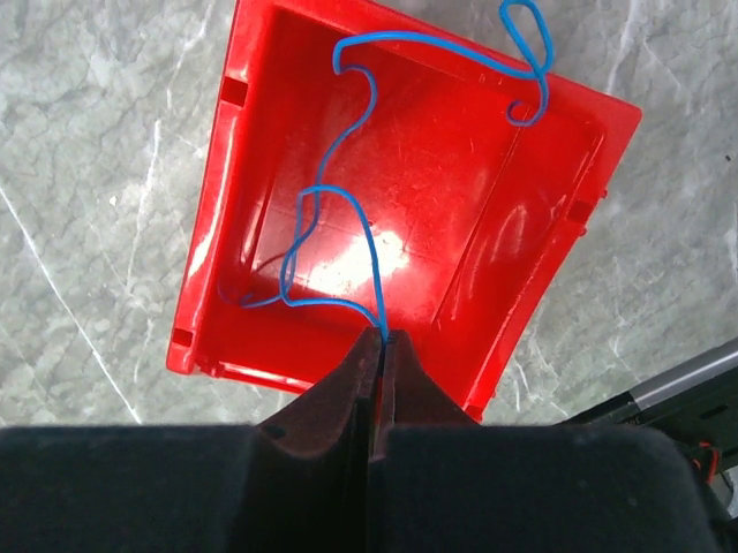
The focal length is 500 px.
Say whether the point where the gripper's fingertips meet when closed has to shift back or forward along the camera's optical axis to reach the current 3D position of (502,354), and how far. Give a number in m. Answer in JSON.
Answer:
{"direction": "forward", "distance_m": 0.034}

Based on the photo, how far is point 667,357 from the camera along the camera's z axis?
0.906 ft

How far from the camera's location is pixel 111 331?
0.915 ft

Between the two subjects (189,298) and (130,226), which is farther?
(130,226)

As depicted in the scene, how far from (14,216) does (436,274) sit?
0.674ft

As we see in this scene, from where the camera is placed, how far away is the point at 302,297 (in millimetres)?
260

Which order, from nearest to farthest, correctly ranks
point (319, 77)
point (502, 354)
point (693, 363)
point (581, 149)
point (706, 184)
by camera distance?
point (581, 149), point (502, 354), point (319, 77), point (706, 184), point (693, 363)

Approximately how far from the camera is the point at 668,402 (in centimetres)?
28.7

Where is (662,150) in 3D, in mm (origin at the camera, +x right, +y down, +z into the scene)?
(137, -59, 223)

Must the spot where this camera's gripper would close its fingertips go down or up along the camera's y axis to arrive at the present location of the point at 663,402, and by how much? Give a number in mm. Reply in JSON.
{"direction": "down", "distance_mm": 58}

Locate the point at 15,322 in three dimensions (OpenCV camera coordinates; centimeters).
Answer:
(-18.7, 2.4, 27.8)

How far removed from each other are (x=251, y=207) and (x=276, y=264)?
3.2 centimetres

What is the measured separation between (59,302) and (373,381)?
0.24 metres

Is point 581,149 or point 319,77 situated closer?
point 581,149

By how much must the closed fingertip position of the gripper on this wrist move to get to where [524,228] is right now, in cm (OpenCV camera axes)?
(5.5, -3.6, 3.9)

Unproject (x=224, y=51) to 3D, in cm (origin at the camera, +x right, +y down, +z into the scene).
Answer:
(-6.0, -9.4, 21.1)

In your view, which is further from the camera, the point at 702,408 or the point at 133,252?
the point at 702,408

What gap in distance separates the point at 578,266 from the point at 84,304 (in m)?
0.26

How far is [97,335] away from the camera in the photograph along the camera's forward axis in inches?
11.04

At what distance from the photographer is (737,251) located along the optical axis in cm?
24.5

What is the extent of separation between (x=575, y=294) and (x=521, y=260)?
3.81 inches

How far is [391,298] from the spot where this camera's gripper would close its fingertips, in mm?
109

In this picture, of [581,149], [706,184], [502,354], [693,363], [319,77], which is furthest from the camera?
[693,363]

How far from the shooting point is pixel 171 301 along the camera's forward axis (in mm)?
269

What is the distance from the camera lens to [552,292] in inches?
10.18

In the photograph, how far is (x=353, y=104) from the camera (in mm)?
216

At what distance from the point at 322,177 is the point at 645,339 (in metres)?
0.20
